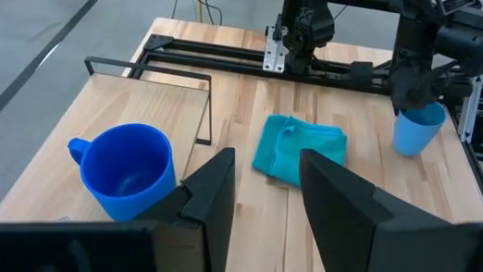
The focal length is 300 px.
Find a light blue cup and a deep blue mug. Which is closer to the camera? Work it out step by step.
Light blue cup: pixel (417, 129), depth ~ 54.6 cm
Deep blue mug: pixel (128, 169), depth ~ 35.0 cm
Compare the depths: 35.0 < 54.6
Closer: deep blue mug
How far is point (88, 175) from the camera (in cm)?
28.9
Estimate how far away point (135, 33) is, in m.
2.205
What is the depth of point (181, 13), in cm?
242.5
